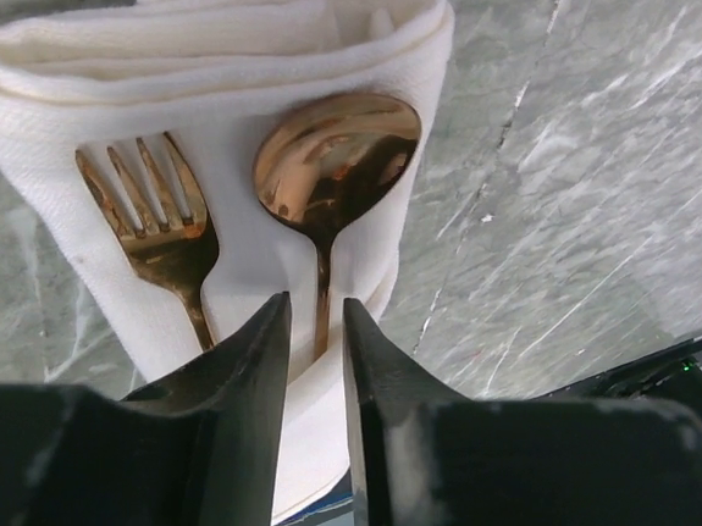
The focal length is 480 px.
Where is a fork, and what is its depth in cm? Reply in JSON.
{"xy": [172, 253], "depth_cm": 12.6}
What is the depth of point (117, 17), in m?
0.08
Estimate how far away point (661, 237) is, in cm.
27.6
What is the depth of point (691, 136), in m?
0.21
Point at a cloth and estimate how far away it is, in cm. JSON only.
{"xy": [227, 43], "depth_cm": 8.9}
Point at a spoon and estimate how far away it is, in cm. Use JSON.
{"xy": [343, 149], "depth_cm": 10.6}
